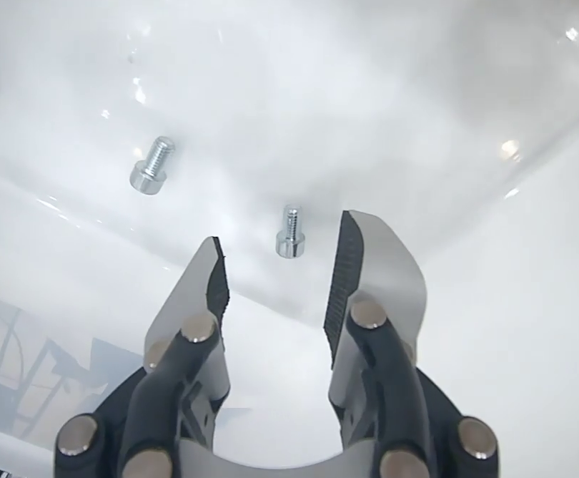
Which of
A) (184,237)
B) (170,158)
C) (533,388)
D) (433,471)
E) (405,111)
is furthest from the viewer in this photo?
(533,388)

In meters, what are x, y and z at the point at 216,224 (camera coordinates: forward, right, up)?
(0.160, -0.035, 0.005)

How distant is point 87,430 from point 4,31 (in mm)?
131

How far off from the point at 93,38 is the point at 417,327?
0.135 meters

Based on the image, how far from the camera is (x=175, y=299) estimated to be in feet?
0.322

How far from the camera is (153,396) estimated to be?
0.071 metres

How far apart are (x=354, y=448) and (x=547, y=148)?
0.385 feet

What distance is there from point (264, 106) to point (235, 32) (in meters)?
0.025

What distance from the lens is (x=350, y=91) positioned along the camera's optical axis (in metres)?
0.111

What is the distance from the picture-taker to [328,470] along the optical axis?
60 millimetres

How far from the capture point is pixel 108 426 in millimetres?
72

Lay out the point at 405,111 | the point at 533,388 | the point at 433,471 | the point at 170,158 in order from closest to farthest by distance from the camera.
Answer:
the point at 433,471, the point at 405,111, the point at 170,158, the point at 533,388

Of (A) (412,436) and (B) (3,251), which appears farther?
(B) (3,251)

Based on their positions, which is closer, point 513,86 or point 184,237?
point 513,86

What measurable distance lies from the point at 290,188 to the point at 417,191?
0.166ft

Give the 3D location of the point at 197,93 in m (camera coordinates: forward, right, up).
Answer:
(0.118, -0.033, 0.050)

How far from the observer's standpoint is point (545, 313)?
17.6 centimetres

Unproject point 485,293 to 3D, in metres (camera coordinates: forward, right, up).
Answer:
(0.170, 0.097, -0.028)

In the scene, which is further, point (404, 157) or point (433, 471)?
point (404, 157)

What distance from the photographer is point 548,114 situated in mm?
108

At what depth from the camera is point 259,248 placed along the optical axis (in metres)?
0.167

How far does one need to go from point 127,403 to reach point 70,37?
116 mm

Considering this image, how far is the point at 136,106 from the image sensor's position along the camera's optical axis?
12.4cm
